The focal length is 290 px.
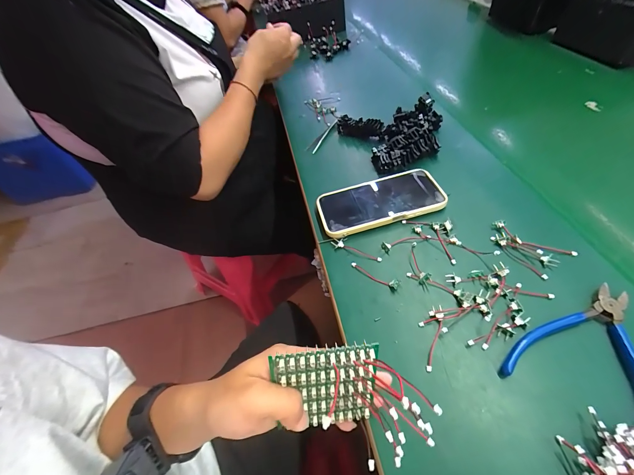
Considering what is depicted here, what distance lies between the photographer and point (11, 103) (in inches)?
60.09

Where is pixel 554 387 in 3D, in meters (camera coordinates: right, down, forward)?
(0.211, 0.133, 0.254)

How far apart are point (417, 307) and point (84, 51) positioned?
53.0 centimetres

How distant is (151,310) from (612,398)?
4.692 feet

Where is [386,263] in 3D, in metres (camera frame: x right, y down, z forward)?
(0.085, 0.033, 0.353)

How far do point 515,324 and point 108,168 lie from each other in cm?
67.5

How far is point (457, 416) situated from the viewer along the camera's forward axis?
0.248 metres

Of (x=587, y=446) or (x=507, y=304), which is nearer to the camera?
(x=587, y=446)

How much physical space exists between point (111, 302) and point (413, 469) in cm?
148.9

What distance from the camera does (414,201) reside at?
395 millimetres

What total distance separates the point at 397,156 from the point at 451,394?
1.051 feet

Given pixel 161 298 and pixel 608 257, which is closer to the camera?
pixel 608 257

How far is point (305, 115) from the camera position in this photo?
60.2cm

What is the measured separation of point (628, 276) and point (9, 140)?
254.7 cm

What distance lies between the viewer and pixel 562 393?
0.251 metres

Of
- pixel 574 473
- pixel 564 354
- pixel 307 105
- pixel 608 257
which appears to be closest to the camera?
pixel 574 473

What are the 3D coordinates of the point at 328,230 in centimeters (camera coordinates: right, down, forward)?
(1.5, -1.0, 38.2)

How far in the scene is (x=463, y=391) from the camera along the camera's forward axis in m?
0.258

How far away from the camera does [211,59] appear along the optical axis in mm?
483

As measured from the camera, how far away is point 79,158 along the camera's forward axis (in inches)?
21.40

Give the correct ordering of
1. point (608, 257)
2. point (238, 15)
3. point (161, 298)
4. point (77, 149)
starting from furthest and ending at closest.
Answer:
point (161, 298) → point (238, 15) → point (77, 149) → point (608, 257)

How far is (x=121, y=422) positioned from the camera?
0.995ft

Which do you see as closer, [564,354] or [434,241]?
[564,354]
